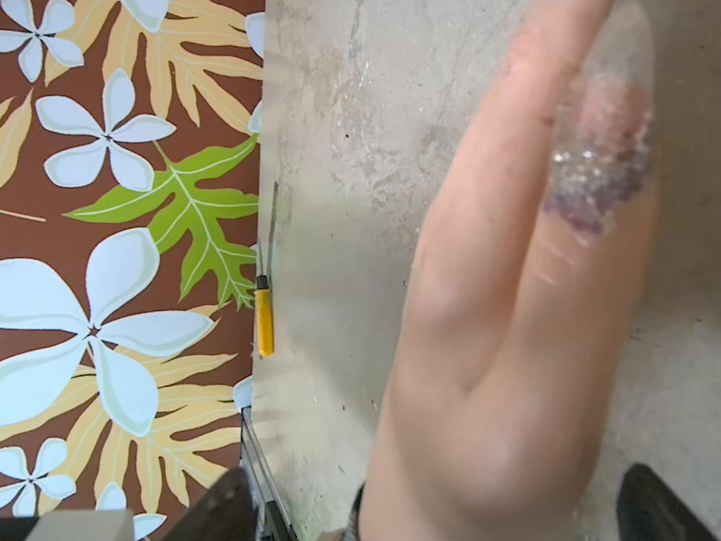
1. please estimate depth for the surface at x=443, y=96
I'd say 9.4in.
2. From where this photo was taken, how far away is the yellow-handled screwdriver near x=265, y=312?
Approximately 24.1in.
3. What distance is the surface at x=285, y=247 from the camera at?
I'd estimate 21.5in.
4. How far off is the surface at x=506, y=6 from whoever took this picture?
It's 7.5in away.
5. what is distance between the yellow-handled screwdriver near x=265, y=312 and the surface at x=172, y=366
8.0in
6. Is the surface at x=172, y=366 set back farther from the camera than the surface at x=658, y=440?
Yes
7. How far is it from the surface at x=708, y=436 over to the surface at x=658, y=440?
Straight line: 0.6in.
